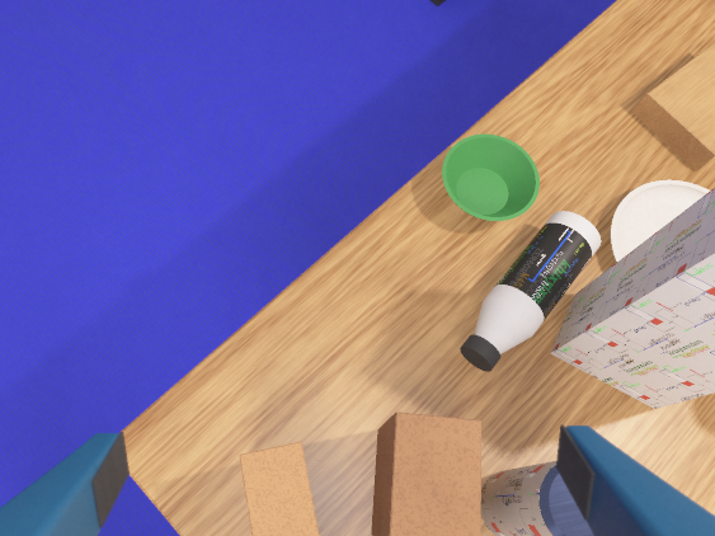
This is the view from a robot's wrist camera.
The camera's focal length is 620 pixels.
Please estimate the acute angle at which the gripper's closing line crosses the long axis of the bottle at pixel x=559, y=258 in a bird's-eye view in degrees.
49
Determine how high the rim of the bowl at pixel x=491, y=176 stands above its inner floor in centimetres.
2.7
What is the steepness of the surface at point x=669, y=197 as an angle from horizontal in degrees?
29
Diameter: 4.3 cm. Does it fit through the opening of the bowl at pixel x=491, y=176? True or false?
True.
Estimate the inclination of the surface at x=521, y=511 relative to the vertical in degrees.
0
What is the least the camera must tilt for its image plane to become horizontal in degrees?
22
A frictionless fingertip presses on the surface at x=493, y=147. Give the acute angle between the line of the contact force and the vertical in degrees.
60
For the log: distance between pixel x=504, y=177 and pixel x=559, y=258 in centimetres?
10.8
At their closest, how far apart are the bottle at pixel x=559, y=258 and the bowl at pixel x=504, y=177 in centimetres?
1.9
